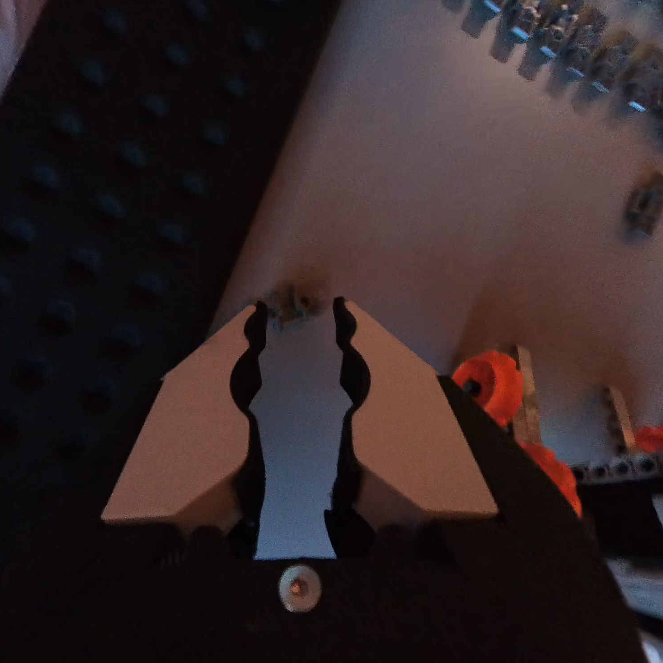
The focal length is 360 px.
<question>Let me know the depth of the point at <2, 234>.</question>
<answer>11.9 centimetres.</answer>
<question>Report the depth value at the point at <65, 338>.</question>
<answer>12.4 centimetres.</answer>
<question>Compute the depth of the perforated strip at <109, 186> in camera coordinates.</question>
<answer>12.9 centimetres.</answer>
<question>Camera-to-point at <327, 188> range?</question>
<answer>17.3 centimetres.</answer>
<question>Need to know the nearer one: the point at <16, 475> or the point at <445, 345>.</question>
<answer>The point at <16, 475>.</answer>
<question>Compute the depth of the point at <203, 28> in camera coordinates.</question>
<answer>13.9 centimetres.</answer>
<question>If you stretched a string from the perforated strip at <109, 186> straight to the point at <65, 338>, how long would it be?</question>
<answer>5.8 centimetres.</answer>
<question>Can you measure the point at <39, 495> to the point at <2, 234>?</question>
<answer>9.3 centimetres.</answer>
